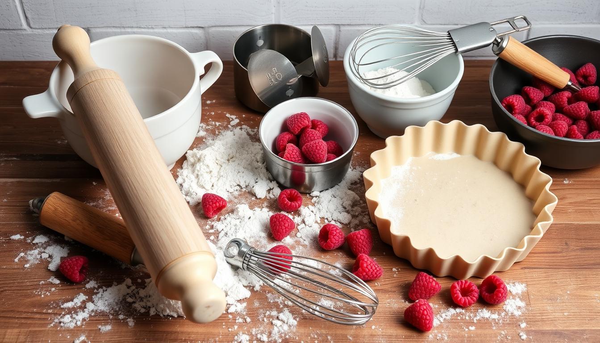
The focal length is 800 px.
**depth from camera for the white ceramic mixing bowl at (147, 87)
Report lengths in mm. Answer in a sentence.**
I'd estimate 894 millimeters.

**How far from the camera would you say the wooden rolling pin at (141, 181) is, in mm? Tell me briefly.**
Approximately 687 millimeters.

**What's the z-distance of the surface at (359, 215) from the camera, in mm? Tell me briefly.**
Maybe 825 millimeters.

